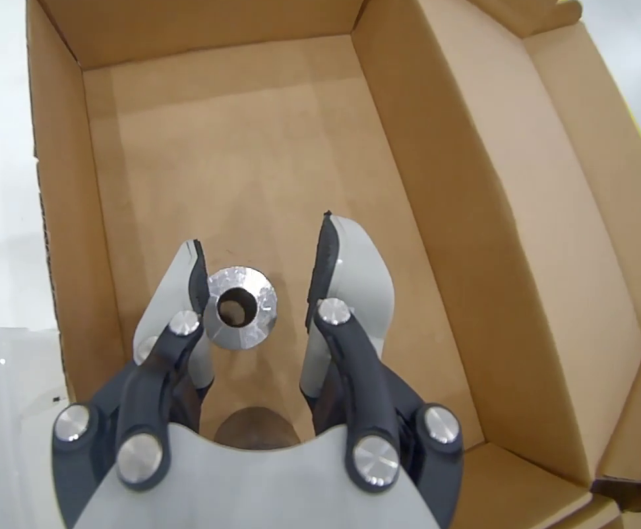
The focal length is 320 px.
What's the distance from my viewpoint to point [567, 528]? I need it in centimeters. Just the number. 14.9
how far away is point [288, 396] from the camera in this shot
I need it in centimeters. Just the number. 18.8
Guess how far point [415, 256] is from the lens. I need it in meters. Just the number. 0.220
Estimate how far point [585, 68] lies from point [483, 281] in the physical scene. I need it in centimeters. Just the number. 26.4
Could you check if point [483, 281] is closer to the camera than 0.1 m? no
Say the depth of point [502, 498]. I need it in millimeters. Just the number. 166
